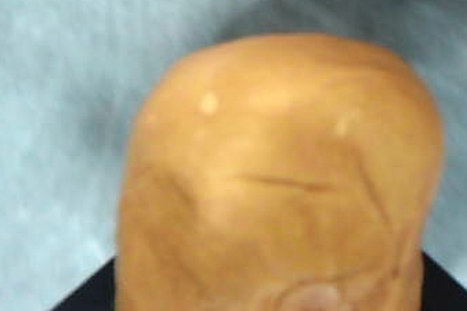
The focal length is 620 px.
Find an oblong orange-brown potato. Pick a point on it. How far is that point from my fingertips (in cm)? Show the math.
Where the fingertips would meet: at (264, 248), depth ≈ 12.3 cm
Oblong orange-brown potato: at (283, 163), depth ≈ 7.8 cm
Ahead = object depth − fingertip depth = 7.8 − 12.3 = -4.5 cm
Right of the fingertips ≈ 0.2 cm
Down from the fingertips ≈ -2.1 cm
Straight-line distance = √(ahead² + right² + down²) = √((-4.5)² + 0.2² + (-2.1)²) = 5.0 cm
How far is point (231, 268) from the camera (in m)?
0.077
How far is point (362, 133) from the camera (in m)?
0.081
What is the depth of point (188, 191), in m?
0.080
